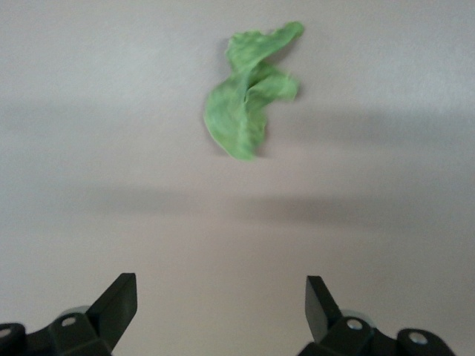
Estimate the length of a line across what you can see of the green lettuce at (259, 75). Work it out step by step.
Physical size ≈ 13.0 cm
Edges: (229, 154), (277, 30)
Apparent size = √((277 - 229)² + (154 - 30)²) = 133 px
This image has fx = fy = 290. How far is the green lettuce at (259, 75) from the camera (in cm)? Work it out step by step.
Distance = focal length × physical size / apparent size = 290 × 13.0 / 133 = 28.3 cm
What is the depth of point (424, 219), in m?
0.313
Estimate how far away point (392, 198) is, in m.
0.310
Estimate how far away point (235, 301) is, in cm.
36.0
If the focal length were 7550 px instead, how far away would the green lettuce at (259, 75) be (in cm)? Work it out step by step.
Distance = focal length × physical size / apparent size = 7550 × 13.0 / 133 = 738.0 cm
